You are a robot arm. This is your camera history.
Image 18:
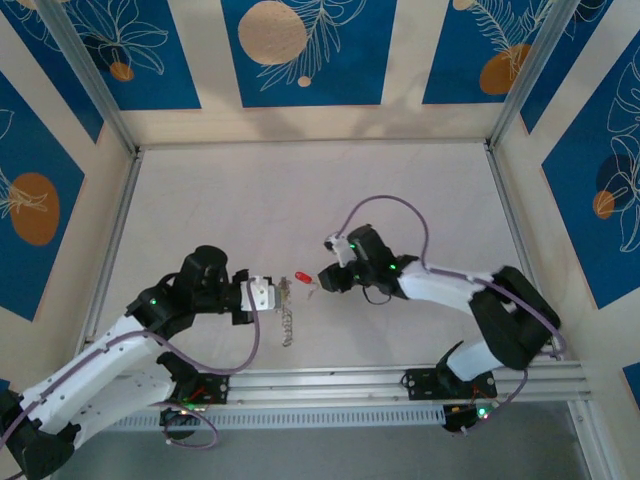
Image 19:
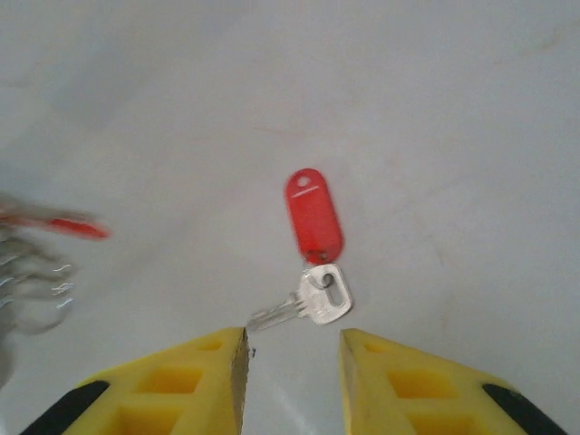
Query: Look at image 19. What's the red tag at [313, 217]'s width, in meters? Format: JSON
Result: {"estimate_m": 0.022}
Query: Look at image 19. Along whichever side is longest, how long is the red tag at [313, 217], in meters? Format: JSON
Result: {"estimate_m": 0.049}
